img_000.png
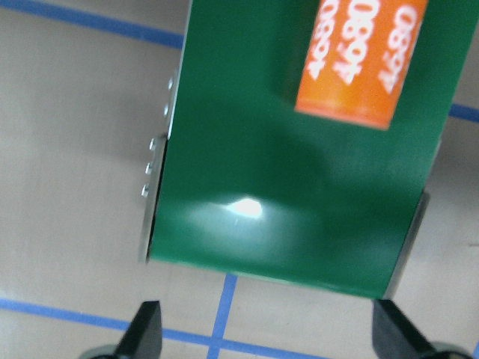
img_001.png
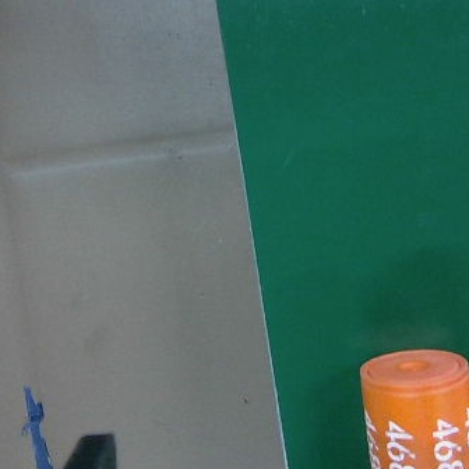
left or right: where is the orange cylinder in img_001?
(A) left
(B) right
B
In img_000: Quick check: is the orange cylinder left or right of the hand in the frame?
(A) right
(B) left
A
